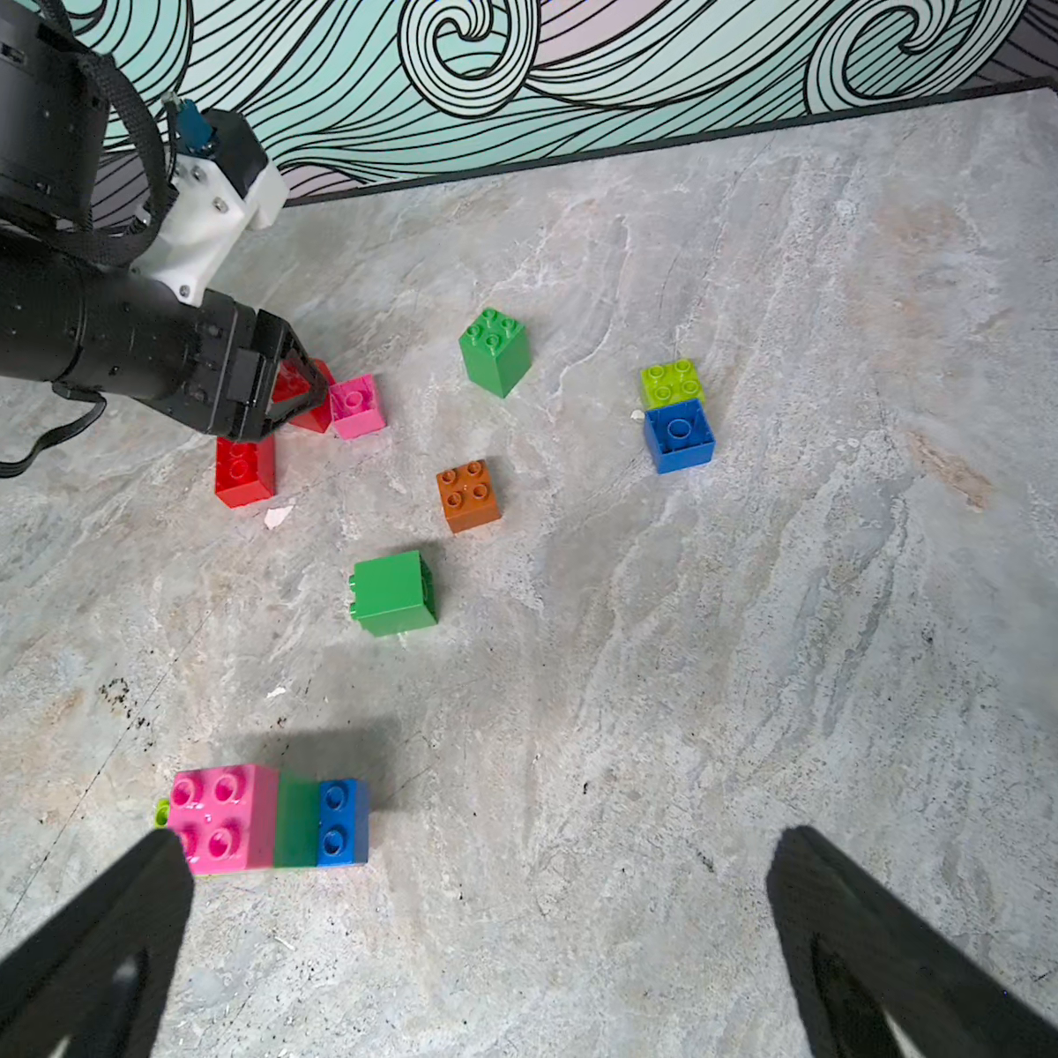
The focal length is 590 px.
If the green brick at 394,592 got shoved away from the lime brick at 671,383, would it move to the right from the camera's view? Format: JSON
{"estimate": "no"}
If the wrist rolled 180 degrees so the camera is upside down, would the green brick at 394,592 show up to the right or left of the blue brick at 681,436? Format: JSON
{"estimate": "right"}
